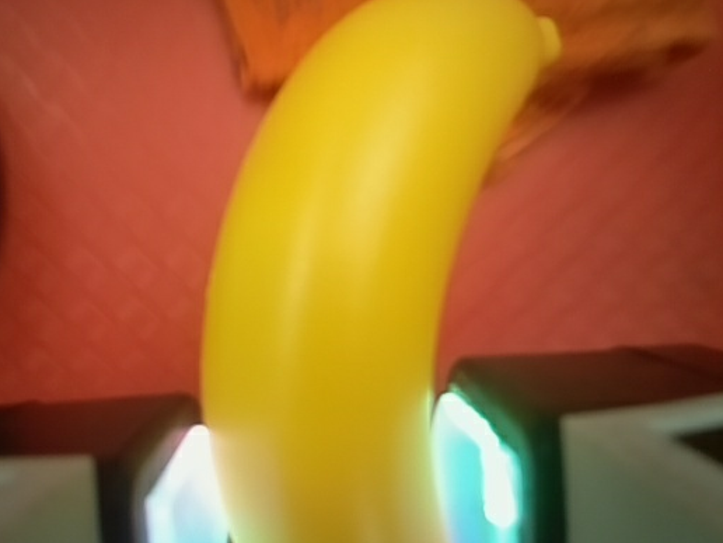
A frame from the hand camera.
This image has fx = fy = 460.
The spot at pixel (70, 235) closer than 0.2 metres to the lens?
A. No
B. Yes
B
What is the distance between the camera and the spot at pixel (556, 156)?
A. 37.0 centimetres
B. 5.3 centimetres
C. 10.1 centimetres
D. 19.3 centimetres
C
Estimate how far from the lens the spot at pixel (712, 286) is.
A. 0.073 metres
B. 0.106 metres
B
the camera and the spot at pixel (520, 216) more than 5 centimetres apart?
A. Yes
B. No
A
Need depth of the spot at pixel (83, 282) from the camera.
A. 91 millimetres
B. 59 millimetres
A
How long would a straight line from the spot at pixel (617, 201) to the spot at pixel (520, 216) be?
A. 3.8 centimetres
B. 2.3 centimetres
B
